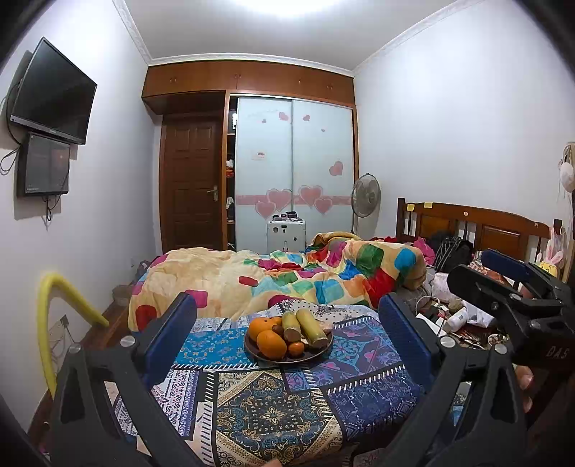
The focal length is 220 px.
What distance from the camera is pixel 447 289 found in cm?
87.2

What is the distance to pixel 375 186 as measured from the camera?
200.5 centimetres

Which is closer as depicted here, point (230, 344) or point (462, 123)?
point (230, 344)

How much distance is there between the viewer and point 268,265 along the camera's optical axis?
1.196 m

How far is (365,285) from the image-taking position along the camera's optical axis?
843mm

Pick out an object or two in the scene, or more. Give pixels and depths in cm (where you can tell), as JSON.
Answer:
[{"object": "small tangerine", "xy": [295, 348], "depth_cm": 39.1}, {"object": "fan", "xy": [366, 197], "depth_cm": 199.0}, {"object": "patterned cloth", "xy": [280, 406], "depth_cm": 26.8}, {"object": "bright patchwork blanket", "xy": [287, 276], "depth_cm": 95.9}, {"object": "yellow foam rail", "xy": [42, 323]}]

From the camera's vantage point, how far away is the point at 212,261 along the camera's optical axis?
1.033m

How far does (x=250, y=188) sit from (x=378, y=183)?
4.374ft

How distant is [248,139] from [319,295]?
1.895 metres

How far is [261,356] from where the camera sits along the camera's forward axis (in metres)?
0.382

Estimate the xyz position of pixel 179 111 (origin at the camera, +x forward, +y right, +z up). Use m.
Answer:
(2.329, -1.417, 1.572)

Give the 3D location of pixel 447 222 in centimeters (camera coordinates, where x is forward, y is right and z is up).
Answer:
(128.1, 113.4, 6.6)

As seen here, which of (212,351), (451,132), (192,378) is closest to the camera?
(192,378)

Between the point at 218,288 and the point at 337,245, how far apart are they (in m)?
0.687

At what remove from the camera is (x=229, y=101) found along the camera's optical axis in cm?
200.1

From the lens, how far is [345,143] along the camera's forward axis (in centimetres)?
240.1

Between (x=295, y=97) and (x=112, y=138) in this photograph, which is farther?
(x=295, y=97)

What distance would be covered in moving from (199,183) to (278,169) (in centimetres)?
107.7
